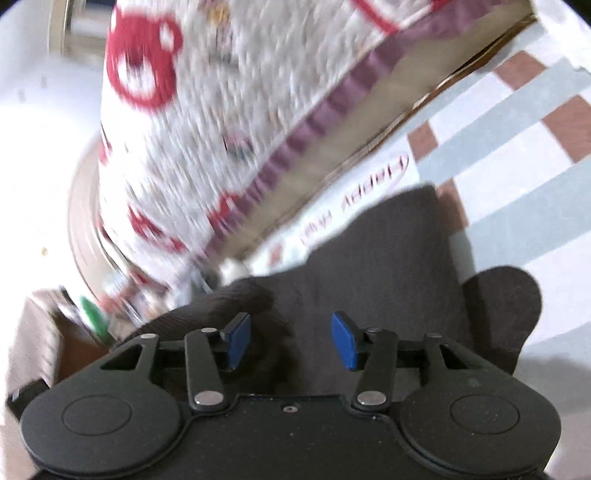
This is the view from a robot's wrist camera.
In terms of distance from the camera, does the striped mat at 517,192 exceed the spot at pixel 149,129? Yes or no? No.
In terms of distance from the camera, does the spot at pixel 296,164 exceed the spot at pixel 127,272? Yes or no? No.
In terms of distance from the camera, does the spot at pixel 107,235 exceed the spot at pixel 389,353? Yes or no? Yes.
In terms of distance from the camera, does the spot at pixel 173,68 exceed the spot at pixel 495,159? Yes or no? Yes.
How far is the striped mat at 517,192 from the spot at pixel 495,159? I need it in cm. 5.3 cm.
